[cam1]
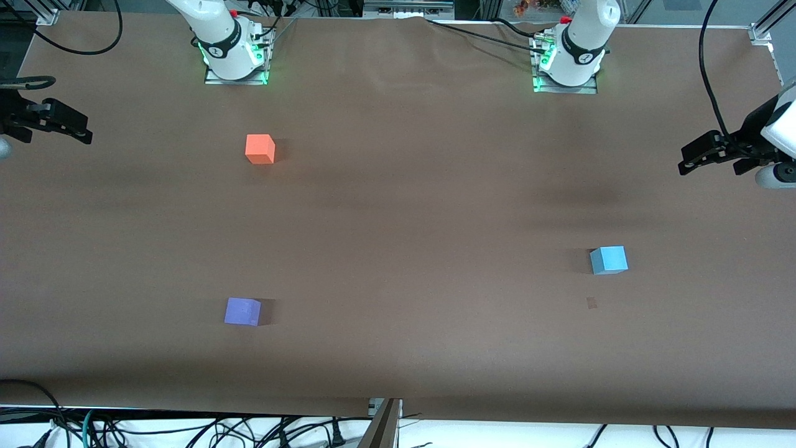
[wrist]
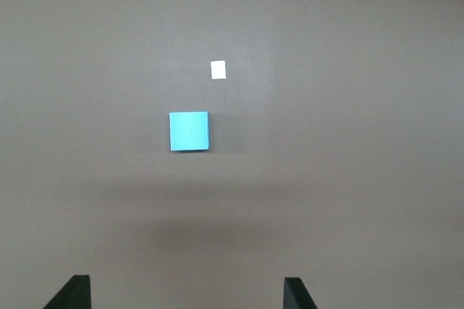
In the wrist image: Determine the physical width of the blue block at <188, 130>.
2.5 inches
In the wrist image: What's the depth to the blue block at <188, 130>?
20.8 inches
